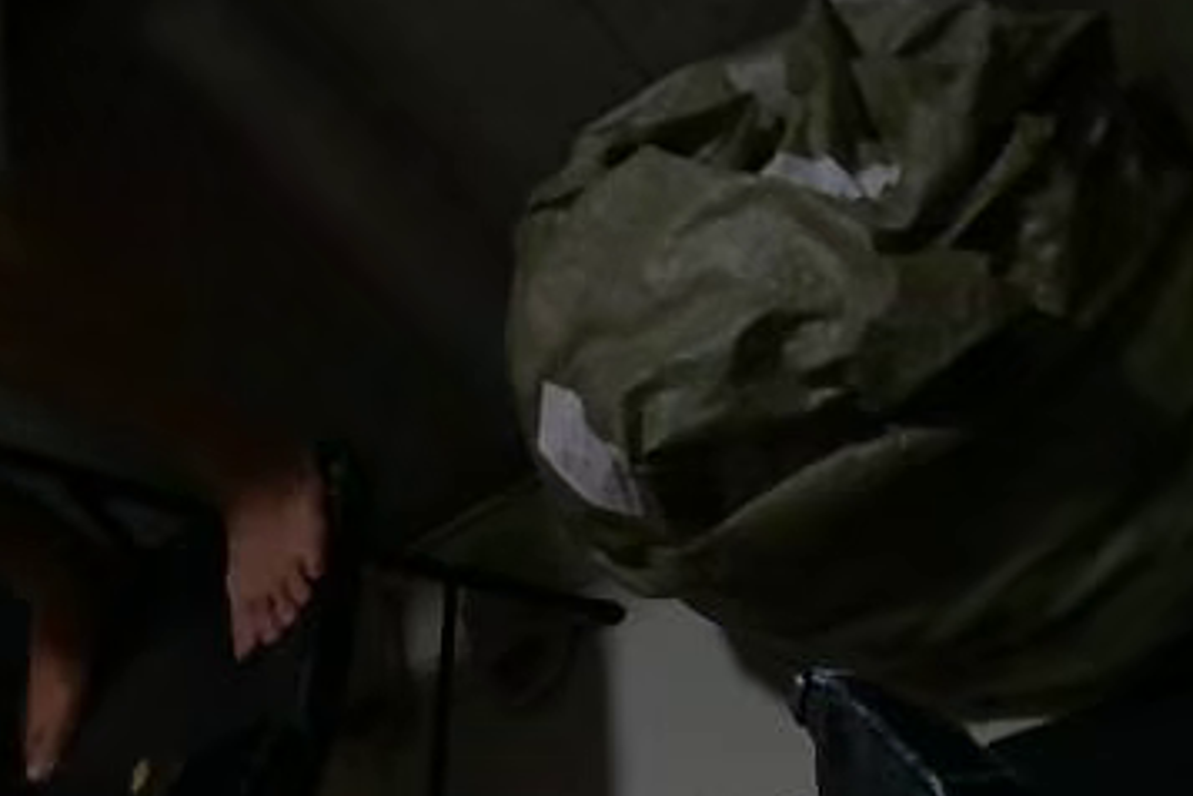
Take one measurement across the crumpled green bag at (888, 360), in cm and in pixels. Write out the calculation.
Physical size: about 56.8 cm
Endpoints: (718, 59), (1083, 705)
Size in pixels = sqrt((1083 - 718)^2 + (705 - 59)^2) = 742 px
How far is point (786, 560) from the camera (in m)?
0.942
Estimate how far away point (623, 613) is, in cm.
140.4
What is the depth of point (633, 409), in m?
0.909
